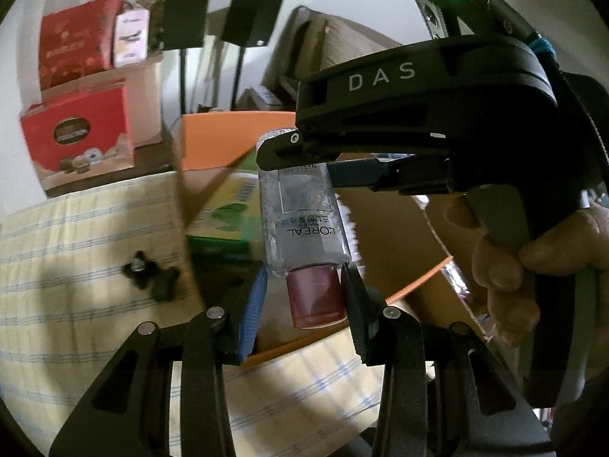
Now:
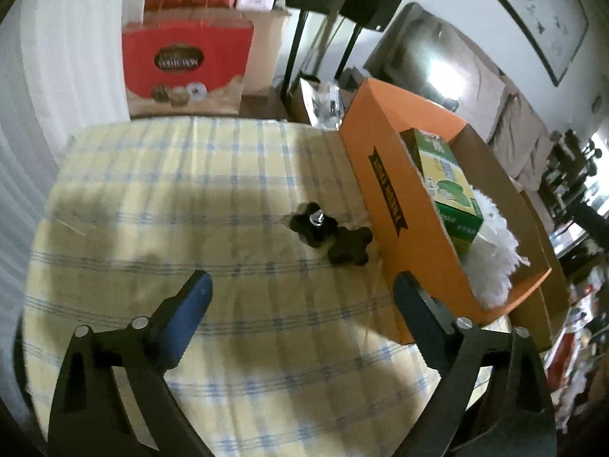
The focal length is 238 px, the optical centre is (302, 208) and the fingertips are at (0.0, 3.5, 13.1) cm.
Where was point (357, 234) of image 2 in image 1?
[166, 273]
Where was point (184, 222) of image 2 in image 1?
[60, 283]
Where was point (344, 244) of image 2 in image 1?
[158, 283]
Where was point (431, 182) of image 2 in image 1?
[206, 213]
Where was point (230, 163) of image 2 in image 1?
[88, 228]
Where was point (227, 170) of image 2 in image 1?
[86, 235]
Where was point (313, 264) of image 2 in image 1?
[141, 303]
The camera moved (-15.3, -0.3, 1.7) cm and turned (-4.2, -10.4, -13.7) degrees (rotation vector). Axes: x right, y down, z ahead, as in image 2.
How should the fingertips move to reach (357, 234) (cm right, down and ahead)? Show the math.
Same point in image 1: (166, 273)
Lens distortion: too large to triangulate
Depth by eye: about 20.5 cm
Right of the camera = (x - centre x) * depth / focal length = (357 - 302) * 20.5 / 238 = 4.7 cm
Down from the camera = (y - centre y) * depth / focal length = (234 - 208) * 20.5 / 238 = 2.2 cm
Offset = (right, down, depth) - fingertips = (4.7, 2.2, 20.5) - (0.0, 3.5, 13.1) = (4.7, -1.3, 7.4) cm
Would the fingertips close on that exact spot? no
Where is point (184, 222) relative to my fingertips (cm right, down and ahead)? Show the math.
Same point in image 1: (60, 283)
Lens distortion: too large to triangulate
Depth by eye: about 18.7 cm
Right of the camera: about -10.3 cm
Down from the camera: about 1.2 cm
Offset = (right, down, depth) - fingertips = (-10.3, 1.2, 18.7) - (0.0, 3.5, 13.1) = (-10.3, -2.3, 5.6) cm
Would the fingertips close on that exact spot? no
